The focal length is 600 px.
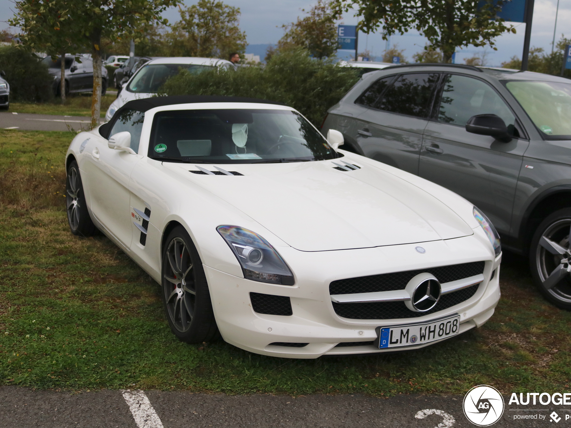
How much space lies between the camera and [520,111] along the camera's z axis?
4.98 m

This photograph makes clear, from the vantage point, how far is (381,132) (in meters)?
6.07

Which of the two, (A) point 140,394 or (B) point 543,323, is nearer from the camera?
(A) point 140,394

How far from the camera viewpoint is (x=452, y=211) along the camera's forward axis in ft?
12.9

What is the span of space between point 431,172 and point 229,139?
6.61 ft

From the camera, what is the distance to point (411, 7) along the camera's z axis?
10416mm

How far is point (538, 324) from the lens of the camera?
4.16m

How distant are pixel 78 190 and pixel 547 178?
4.10 m

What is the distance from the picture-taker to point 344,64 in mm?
10315

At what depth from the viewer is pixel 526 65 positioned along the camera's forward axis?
10140 millimetres

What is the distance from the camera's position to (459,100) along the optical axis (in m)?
5.57

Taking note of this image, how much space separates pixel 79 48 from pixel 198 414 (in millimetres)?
8408

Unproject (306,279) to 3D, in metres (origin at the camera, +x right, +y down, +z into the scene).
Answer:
(0.11, 0.33, 3.02)

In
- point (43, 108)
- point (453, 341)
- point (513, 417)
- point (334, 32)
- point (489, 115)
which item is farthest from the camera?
point (334, 32)

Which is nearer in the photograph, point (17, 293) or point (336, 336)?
point (336, 336)

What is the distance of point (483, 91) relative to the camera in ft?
17.6

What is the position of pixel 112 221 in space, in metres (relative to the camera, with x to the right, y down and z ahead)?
(-1.37, 0.06, 4.78)

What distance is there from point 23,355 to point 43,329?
370 mm

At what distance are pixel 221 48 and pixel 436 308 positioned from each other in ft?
129

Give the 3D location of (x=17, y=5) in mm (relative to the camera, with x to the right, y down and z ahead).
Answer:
(-4291, -3337, 9630)

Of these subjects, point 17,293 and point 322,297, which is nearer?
point 322,297

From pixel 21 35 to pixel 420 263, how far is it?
10.4 m

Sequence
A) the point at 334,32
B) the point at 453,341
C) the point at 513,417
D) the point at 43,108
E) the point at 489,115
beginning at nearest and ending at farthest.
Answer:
the point at 513,417 < the point at 453,341 < the point at 489,115 < the point at 43,108 < the point at 334,32
